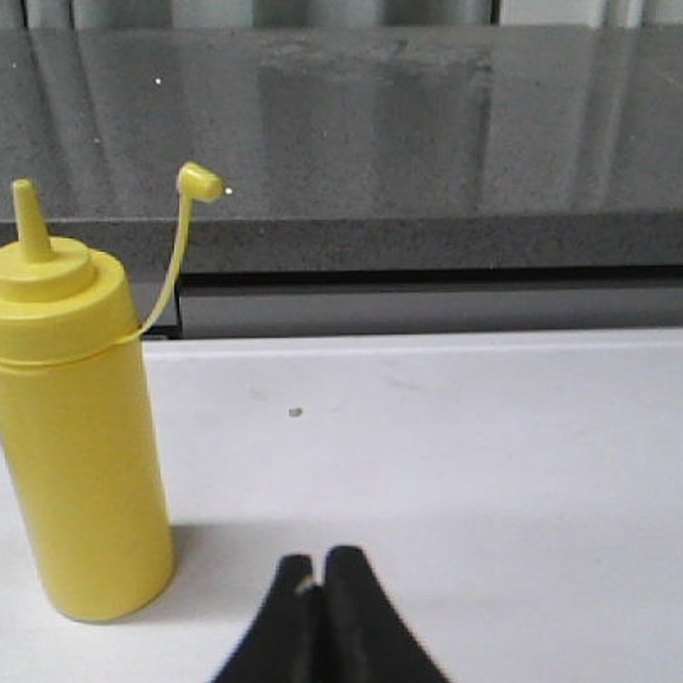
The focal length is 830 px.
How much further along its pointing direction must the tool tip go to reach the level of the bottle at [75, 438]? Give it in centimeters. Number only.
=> 19.9
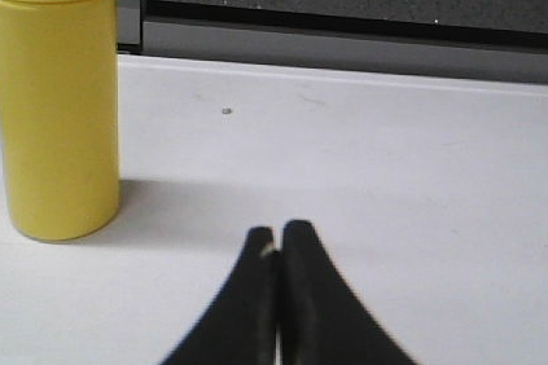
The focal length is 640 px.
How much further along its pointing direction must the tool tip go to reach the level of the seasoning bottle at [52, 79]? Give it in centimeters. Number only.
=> 19.6
